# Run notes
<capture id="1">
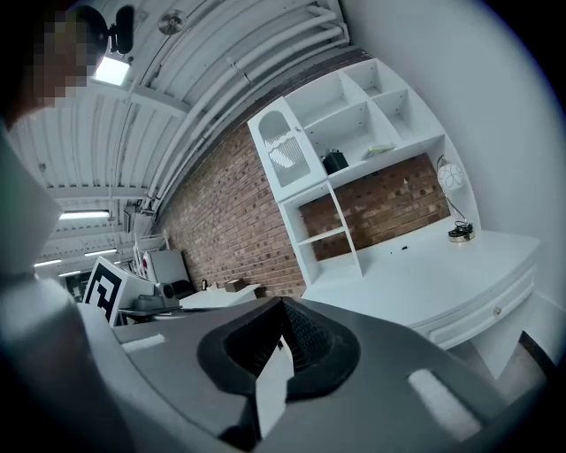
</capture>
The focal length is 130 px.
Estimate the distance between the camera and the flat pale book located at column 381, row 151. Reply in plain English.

Measured from the camera, the flat pale book located at column 381, row 151 is 475 mm away.

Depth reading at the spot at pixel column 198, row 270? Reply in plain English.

Relative to the camera, the spot at pixel column 198, row 270 sits at a depth of 1802 mm.

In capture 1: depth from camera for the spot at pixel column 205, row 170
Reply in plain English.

In camera coordinates, the spot at pixel column 205, row 170 has a depth of 1542 mm.

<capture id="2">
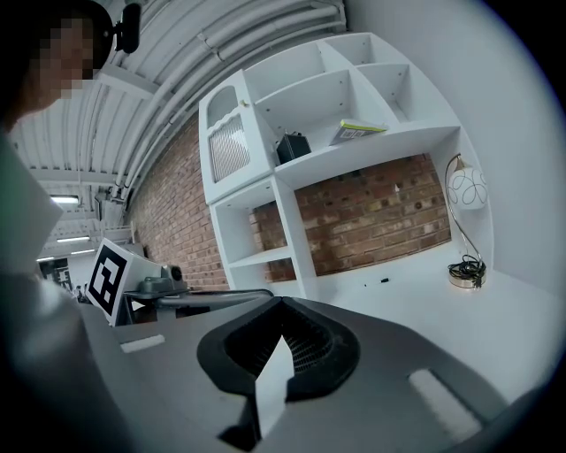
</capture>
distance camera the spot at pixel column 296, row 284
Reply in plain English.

Along the camera's viewing axis, the spot at pixel column 296, row 284 is 627 mm out.

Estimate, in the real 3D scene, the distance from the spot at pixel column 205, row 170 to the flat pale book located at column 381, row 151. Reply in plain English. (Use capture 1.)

The distance separating the spot at pixel column 205, row 170 and the flat pale book located at column 381, row 151 is roughly 1858 mm.

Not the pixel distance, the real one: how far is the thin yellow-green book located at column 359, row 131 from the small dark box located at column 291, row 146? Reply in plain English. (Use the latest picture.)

The distance of the thin yellow-green book located at column 359, row 131 from the small dark box located at column 291, row 146 is about 213 mm.

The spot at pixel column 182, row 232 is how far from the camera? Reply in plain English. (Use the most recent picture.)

The distance between the lens and the spot at pixel column 182, row 232 is 1091 mm.

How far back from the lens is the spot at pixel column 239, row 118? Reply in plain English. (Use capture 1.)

The estimated depth of the spot at pixel column 239, row 118 from the camera is 1238 mm.

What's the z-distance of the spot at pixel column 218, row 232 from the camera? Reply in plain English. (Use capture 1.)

The distance between the camera and the spot at pixel column 218, row 232 comes out to 1477 mm.

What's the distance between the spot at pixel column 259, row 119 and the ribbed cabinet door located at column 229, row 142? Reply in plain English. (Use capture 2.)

Taking depth into account, the spot at pixel column 259, row 119 and the ribbed cabinet door located at column 229, row 142 are 145 mm apart.

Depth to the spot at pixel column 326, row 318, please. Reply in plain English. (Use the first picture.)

The distance between the camera and the spot at pixel column 326, row 318 comes out to 69 mm.

